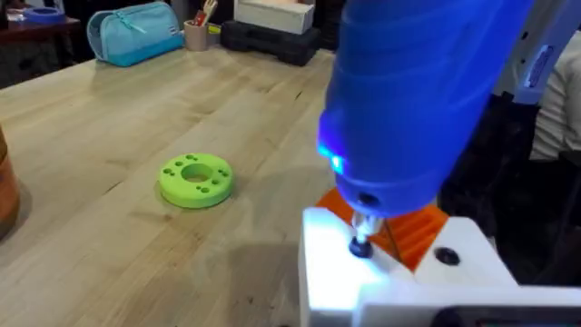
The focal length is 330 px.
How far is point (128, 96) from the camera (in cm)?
57.6
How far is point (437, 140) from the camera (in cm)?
11.2
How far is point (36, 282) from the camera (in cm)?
28.1
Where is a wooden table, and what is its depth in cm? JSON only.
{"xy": [137, 119], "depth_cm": 51.8}
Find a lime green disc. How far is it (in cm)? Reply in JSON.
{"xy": [197, 178], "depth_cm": 41.3}
